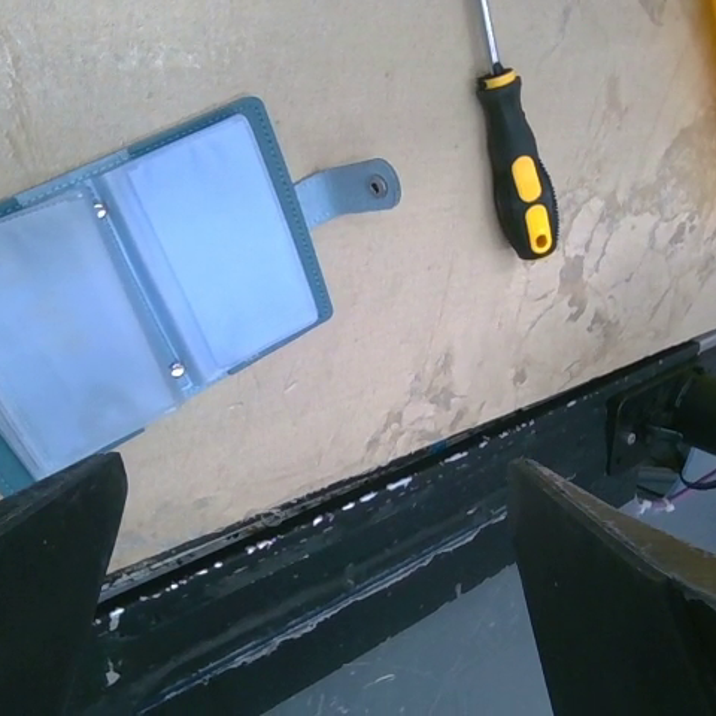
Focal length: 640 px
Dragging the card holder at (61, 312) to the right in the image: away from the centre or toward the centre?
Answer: Toward the centre.
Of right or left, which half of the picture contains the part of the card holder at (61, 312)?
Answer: Left.
